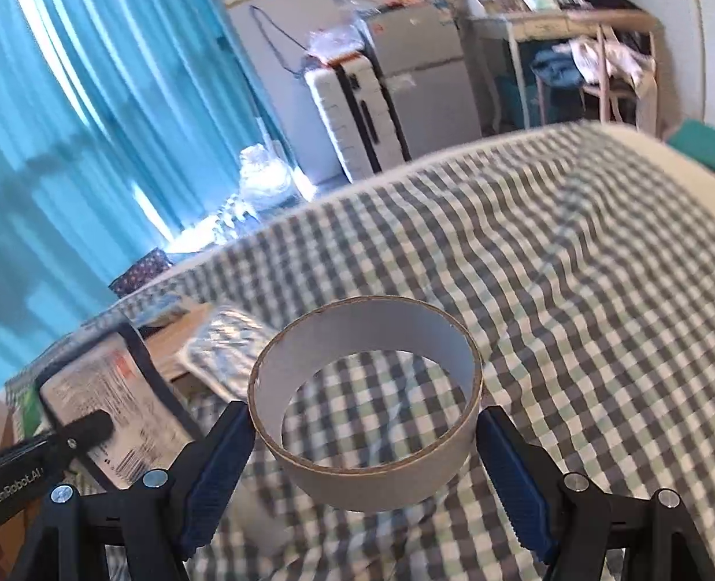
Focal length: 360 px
Query: Which lies at a shorter distance from the camera: the checked cloth near (599, 301) or point (636, 114)?
Result: The checked cloth near (599, 301), it seems.
Query: Range to point (311, 299)?
Result: The depth is 28.4 centimetres.
Query: From the camera, how far is point (359, 167)?
Result: About 153.3 centimetres.
Query: Give me the direct distance from point (595, 235) to the checked cloth near (599, 301).
Result: About 6.7 centimetres.
